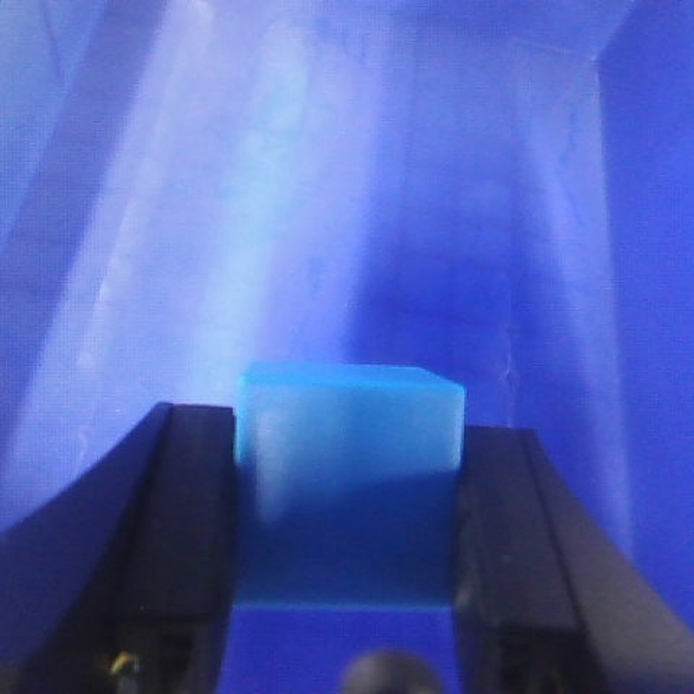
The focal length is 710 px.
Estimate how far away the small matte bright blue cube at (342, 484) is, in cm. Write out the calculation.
Physical size ≈ 2.9 cm
Edges: (240, 482), (453, 488)
Apparent size = √((453 − 240)² + (488 − 482)²) = 213 px
Distance from the camera = focal length × physical size ÷ apparent size = 710 × 2.9 ÷ 213 = 9.7 cm
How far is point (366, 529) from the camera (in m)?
0.10
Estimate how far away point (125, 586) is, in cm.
7.4
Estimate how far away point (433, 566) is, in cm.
9.9
